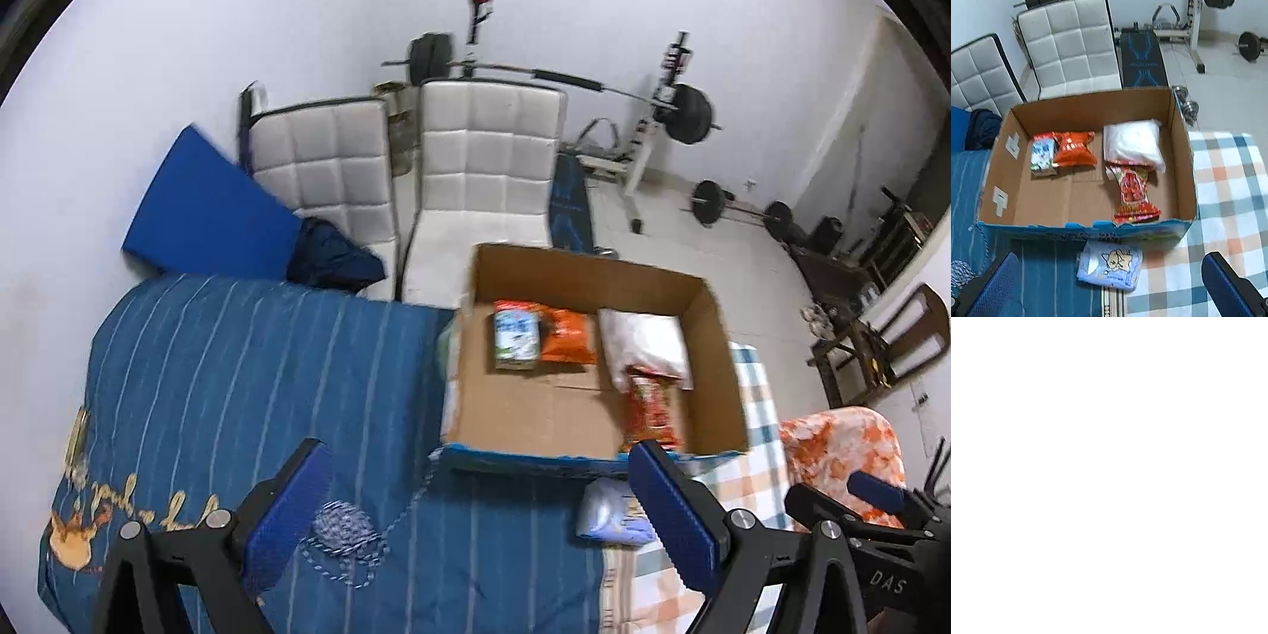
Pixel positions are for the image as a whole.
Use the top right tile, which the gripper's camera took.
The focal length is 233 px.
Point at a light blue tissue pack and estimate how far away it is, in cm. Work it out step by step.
Location: (1111, 266)
Endpoints: (1079, 258), (1139, 271)
Size in pixels = √((1139 − 1079)² + (271 − 258)²) = 61 px
True size ≈ 9.9 cm
Depth = focal length × true size ÷ size in pixels = 233 × 9.9 ÷ 61 = 37.8 cm
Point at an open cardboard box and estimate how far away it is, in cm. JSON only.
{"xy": [1182, 158], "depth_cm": 37.0}
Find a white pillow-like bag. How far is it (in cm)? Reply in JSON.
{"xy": [1135, 145], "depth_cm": 40.0}
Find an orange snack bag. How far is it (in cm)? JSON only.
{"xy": [1073, 148], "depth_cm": 43.1}
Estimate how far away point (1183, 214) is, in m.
0.369
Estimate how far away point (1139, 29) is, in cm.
166.7
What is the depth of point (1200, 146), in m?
0.461
